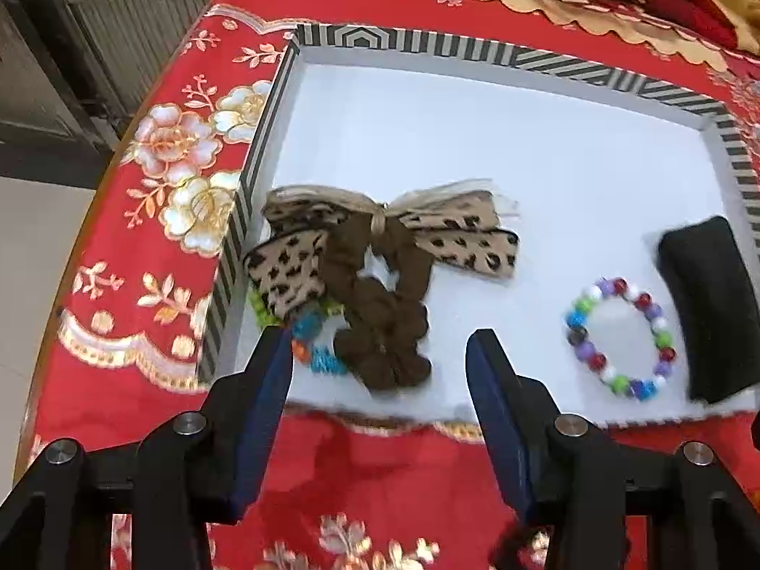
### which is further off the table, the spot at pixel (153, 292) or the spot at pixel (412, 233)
The spot at pixel (412, 233)

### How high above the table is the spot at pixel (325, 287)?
About 0.026 m

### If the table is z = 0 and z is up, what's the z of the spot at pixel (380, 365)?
About 0.029 m

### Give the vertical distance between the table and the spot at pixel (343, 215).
About 0.027 m

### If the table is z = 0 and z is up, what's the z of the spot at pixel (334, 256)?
About 0.032 m

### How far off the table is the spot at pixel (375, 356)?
About 0.029 m

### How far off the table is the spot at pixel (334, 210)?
About 0.028 m

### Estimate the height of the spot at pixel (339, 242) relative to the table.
About 0.032 m

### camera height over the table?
About 0.221 m

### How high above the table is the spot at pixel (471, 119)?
About 0.000 m

